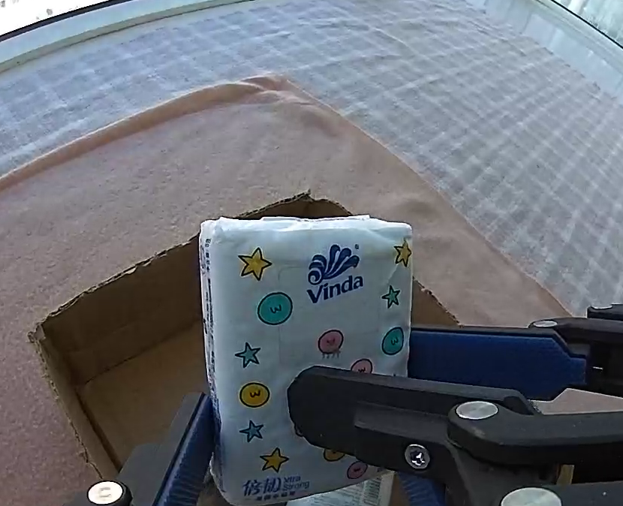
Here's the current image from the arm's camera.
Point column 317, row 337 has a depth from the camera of 0.11 meters.
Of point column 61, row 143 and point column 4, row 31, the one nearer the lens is point column 61, row 143.
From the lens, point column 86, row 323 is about 0.19 meters away.
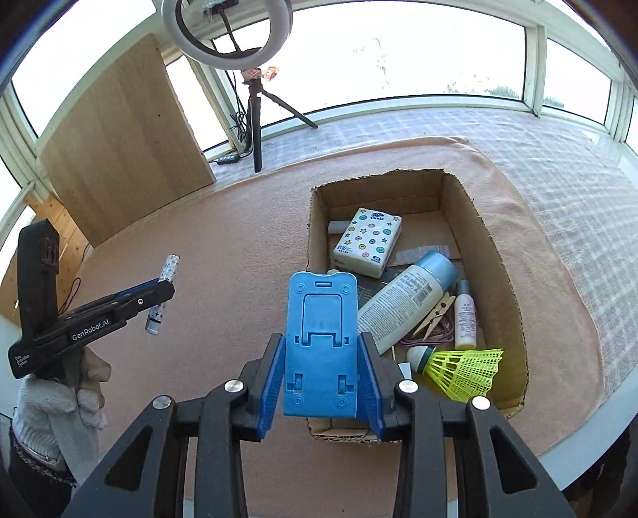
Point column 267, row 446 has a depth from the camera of 0.20 meters.
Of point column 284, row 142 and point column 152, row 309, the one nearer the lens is point column 152, row 309.
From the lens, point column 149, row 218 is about 0.50 meters away.
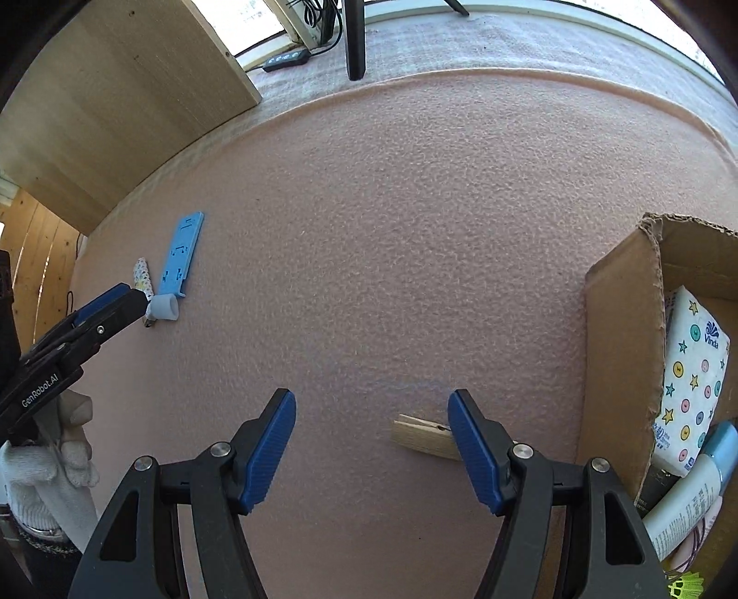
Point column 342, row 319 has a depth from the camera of 0.15 meters.
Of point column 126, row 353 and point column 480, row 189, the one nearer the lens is point column 480, row 189.
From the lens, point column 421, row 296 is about 0.14 meters away.
